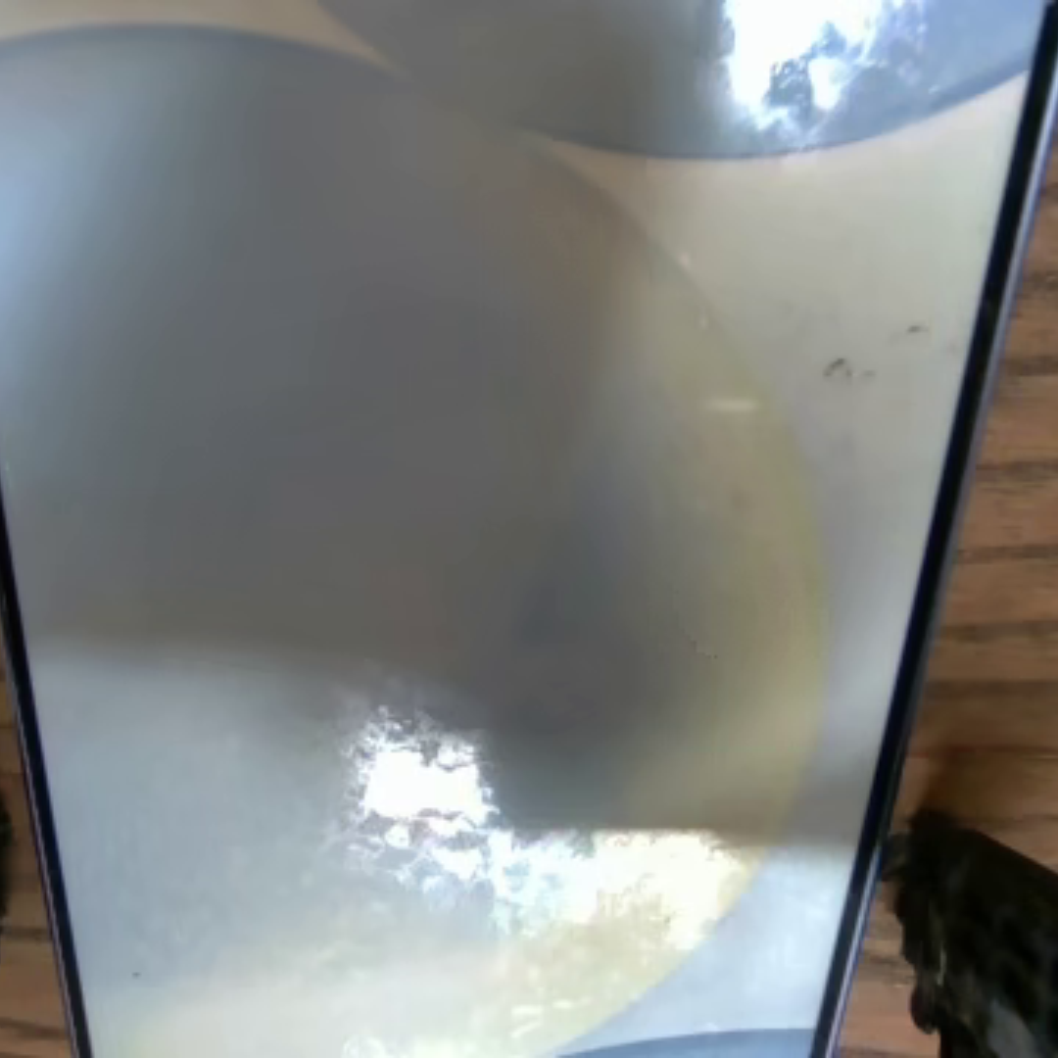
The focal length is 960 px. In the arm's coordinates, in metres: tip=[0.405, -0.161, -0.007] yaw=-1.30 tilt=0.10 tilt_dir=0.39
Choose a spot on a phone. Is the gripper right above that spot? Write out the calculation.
Phone: at (480, 298)
Where the gripper would land: (451, 868)
Gap right in the picture ≈ 0.002 m
Gap up in the picture ≈ 0.056 m
Picture right, in the arm's axes = (cos(yaw), sin(yaw)) = (cos(-1.30), sin(-1.30)) = (0.267, -0.964)
Picture up, in the arm's axes = (-sin(yaw), cos(yaw)) = (0.964, 0.267)
Move = gap right × picture right + gap up × picture up = 0.002 × (0.267, -0.964) + 0.056 × (0.964, 0.267) = (0.055, 0.013) m
Target = tip + move = (0.405, -0.161) + (0.055, 0.013) = (0.460, -0.148) m
Length of the move = √(0.055² + 0.013²) = 0.057 m
Lined up (within 0.02 m)? 0.057 ≥ 0.02, so no
